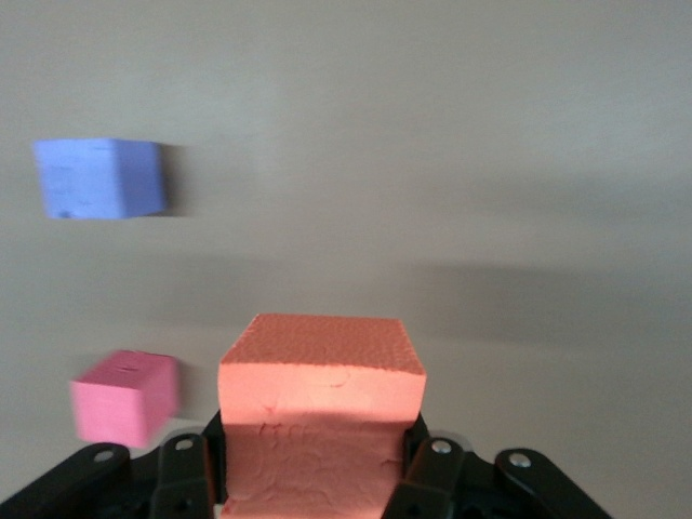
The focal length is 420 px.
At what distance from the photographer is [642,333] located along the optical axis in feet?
1.145

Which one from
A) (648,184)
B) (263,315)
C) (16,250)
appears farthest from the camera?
(16,250)

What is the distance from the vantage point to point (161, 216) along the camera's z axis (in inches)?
14.56

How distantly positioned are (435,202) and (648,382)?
24.3cm

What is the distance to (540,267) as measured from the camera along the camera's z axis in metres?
0.345

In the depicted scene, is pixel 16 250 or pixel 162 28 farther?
pixel 16 250

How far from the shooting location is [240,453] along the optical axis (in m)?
0.126

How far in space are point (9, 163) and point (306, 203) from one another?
273 millimetres

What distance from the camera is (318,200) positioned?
13.82 inches

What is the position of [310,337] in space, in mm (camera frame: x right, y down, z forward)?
(-14, 26, 149)

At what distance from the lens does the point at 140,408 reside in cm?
35.5

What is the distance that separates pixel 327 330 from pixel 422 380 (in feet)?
0.155

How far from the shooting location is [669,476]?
37.9 centimetres

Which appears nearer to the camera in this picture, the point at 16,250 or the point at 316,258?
the point at 316,258

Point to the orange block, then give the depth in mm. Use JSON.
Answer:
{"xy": [321, 416], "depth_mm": 126}

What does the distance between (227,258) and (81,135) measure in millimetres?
163

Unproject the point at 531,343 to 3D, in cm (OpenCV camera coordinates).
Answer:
(15.8, 6.9, 36.2)

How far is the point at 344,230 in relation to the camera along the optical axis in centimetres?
35.5
